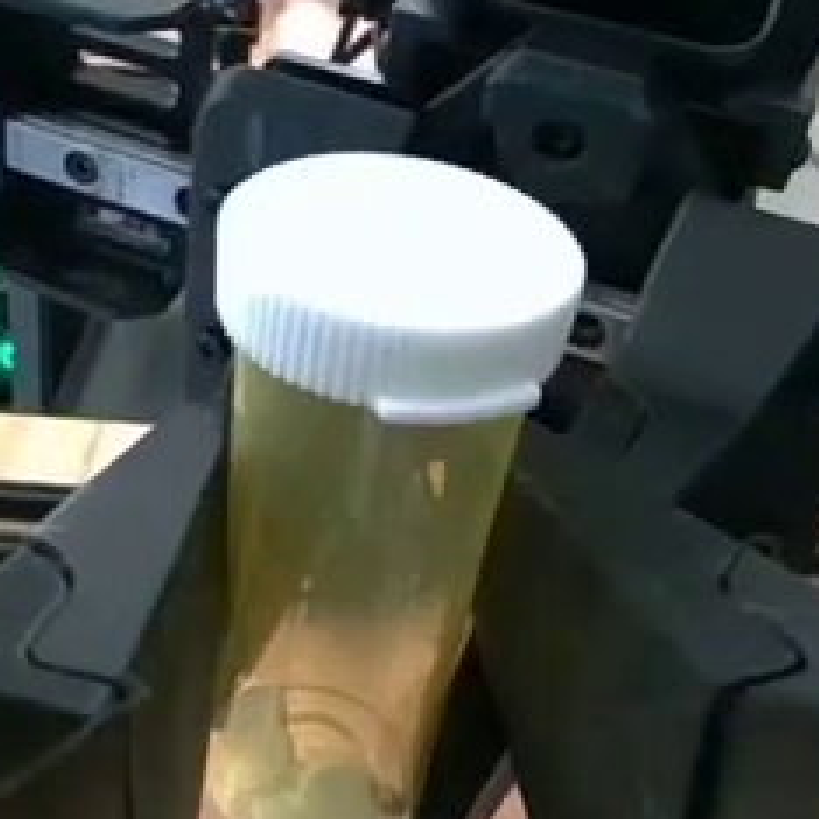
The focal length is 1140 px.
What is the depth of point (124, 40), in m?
0.196
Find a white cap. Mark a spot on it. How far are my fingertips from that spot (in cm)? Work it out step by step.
Where the fingertips would meet: pixel (364, 459), depth ≈ 11.0 cm
White cap: pixel (397, 267), depth ≈ 8.5 cm
Ahead = object depth - fingertip depth = 8.5 - 11.0 = -2.5 cm
Right of the fingertips ≈ 0.0 cm
Down from the fingertips ≈ -1.9 cm
Straight-line distance = √(ahead² + right² + down²) = √((-2.5)² + 0.0² + (-1.9)²) = 3.1 cm
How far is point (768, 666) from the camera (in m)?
0.061
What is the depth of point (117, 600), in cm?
6.7
